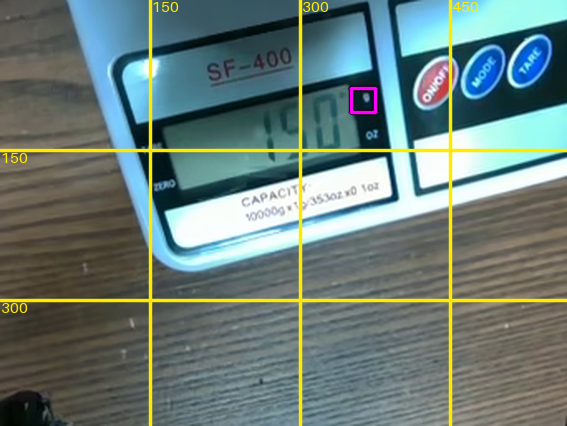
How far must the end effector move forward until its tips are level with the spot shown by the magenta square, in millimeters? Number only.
81
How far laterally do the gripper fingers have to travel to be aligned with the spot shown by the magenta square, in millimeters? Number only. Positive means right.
+14
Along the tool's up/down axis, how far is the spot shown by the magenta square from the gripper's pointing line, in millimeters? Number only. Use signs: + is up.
+39
